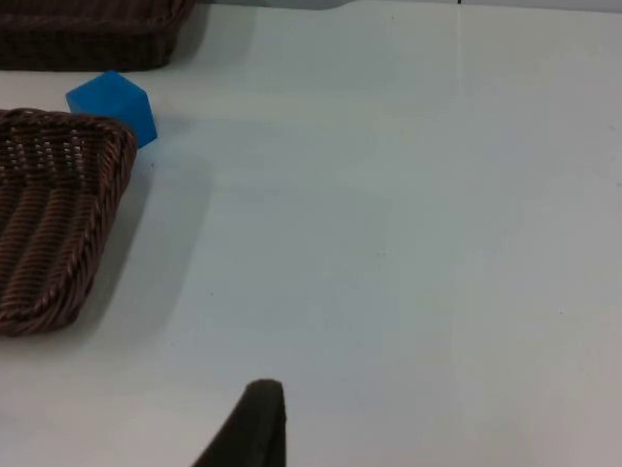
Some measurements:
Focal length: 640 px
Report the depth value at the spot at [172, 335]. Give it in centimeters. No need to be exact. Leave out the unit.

45

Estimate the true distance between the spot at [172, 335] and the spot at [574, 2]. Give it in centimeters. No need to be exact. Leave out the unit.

57

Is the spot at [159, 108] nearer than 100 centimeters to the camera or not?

yes

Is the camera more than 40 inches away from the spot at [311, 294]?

no

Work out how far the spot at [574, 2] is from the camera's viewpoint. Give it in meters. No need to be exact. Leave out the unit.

0.72

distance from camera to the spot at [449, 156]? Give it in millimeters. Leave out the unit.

567

